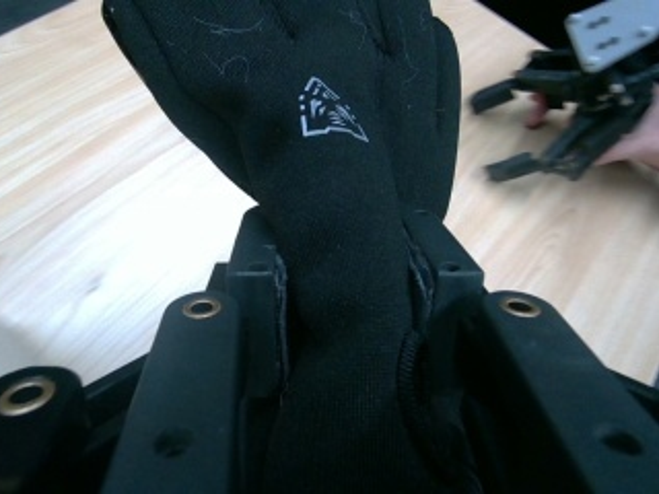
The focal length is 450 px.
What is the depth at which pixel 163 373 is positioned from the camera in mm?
60

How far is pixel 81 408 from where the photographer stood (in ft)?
0.201

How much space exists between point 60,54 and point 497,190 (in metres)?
0.412

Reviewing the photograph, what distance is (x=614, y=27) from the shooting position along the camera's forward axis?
0.328 meters

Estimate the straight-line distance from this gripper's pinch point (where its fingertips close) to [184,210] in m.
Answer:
0.262

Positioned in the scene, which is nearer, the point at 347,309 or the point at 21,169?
the point at 347,309

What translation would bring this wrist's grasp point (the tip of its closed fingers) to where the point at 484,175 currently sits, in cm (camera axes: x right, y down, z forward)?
(13.8, -6.7, 30.6)

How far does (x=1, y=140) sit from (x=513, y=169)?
1.382 feet

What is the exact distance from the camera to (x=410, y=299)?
3.58 inches

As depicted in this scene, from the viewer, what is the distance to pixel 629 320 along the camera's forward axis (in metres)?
0.379

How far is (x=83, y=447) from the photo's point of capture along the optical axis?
61 mm

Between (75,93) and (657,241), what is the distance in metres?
0.538

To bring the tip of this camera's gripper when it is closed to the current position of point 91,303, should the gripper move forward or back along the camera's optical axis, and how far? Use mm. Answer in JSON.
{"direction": "forward", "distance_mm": 187}

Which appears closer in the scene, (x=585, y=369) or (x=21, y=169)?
(x=585, y=369)

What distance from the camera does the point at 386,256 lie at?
91 millimetres

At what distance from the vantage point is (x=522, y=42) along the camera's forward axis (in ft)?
1.697

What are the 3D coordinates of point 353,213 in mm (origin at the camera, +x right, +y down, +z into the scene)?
(5, -7, 93)

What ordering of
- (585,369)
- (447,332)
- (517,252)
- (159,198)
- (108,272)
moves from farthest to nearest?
(517,252), (159,198), (108,272), (447,332), (585,369)

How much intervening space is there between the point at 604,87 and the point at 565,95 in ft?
0.126

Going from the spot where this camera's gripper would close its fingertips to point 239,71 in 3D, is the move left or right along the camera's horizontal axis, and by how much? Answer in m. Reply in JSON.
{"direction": "left", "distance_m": 0.025}

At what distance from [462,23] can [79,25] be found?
0.401 m

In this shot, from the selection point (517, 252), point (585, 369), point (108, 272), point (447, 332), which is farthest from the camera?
point (517, 252)

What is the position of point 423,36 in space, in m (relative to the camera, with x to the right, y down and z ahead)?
(0.027, -0.062, 0.132)

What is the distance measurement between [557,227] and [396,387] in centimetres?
37.8

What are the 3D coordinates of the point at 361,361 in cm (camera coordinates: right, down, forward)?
(0.6, 2.2, 8.6)

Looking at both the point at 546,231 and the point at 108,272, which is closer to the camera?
the point at 108,272

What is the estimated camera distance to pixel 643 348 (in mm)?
370
